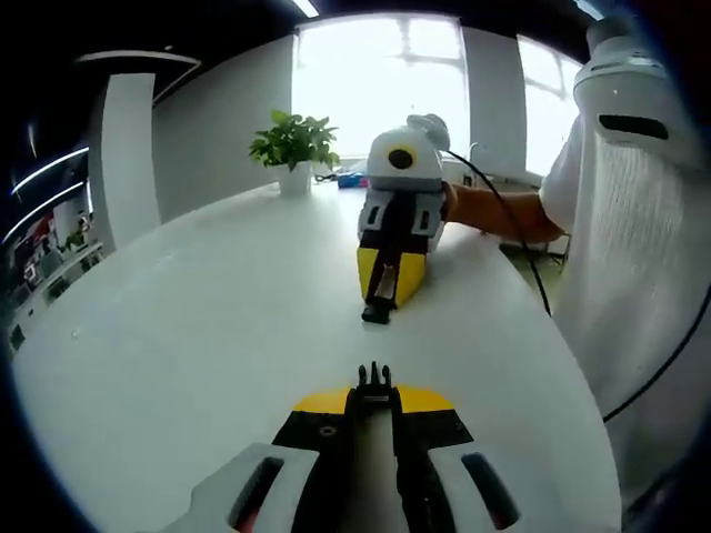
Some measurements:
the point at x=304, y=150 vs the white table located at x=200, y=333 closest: white table located at x=200, y=333
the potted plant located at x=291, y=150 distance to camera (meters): 0.737
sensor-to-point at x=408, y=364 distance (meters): 0.150
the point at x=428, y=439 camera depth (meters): 0.062
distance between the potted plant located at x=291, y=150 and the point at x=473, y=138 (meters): 1.824
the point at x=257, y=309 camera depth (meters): 0.208
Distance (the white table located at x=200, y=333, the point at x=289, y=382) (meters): 0.110
